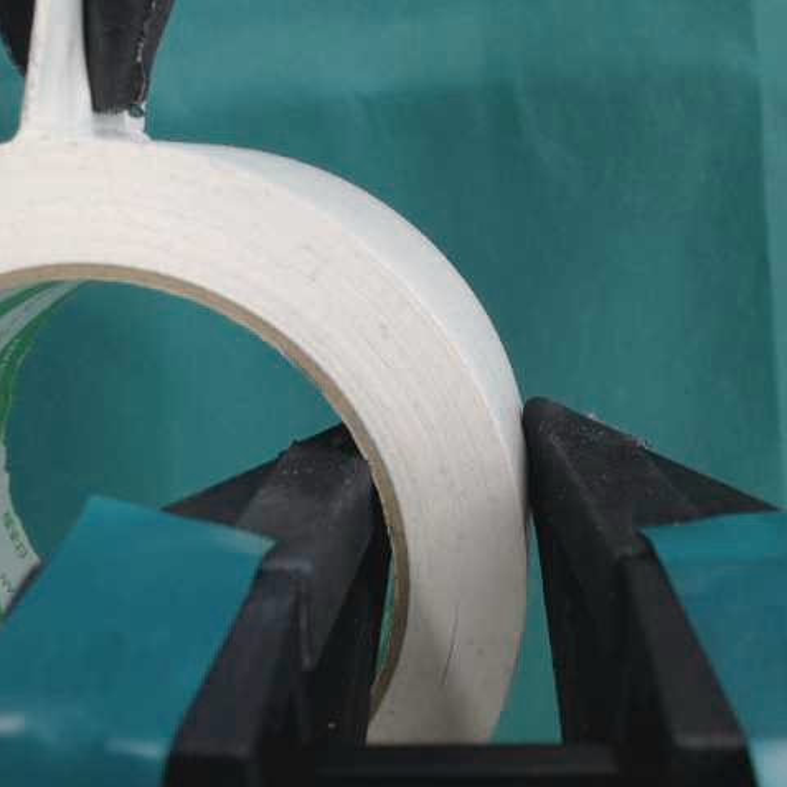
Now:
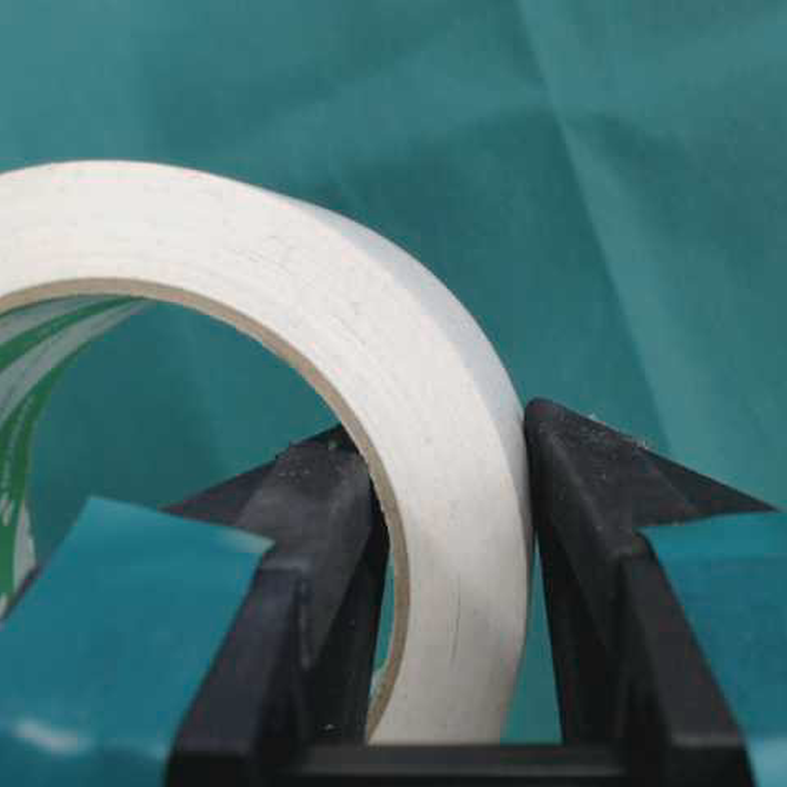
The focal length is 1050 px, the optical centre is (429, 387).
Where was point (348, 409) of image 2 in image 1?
moved
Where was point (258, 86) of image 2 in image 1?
out of view
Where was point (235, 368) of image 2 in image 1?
hidden
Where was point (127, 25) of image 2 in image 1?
out of view
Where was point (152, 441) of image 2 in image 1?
hidden
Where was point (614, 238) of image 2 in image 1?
[783, 221]
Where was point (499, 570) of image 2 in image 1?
moved
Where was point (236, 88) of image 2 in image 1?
out of view
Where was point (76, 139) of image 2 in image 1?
out of view
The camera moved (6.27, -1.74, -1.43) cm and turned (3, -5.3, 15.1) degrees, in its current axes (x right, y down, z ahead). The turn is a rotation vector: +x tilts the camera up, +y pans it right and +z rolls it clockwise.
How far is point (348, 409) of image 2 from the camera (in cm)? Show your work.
Same point in image 1: it moved, so can't triangulate
Estimated depth ≈ 12.3 cm
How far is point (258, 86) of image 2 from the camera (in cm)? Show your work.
Same point in image 1: out of view, so can't triangulate
Estimated depth ≈ 33.6 cm
